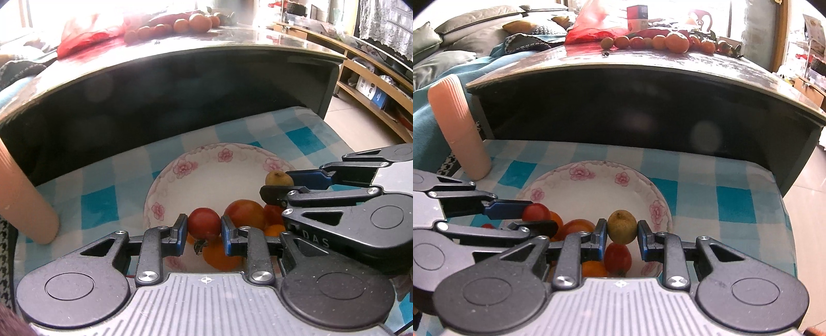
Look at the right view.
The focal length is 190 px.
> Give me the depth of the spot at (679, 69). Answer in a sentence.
The range from the camera to the spot at (679, 69) is 18.5 centimetres.
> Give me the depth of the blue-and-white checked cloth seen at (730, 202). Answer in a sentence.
The range from the camera to the blue-and-white checked cloth seen at (730, 202) is 22.7 centimetres.
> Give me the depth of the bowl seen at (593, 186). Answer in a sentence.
The range from the camera to the bowl seen at (593, 186) is 24.6 centimetres.
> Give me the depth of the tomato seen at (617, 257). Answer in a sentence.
The range from the camera to the tomato seen at (617, 257) is 16.3 centimetres.
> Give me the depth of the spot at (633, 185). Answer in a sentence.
The range from the camera to the spot at (633, 185) is 23.2 centimetres.
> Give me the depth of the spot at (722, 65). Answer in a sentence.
The range from the camera to the spot at (722, 65) is 23.9 centimetres.
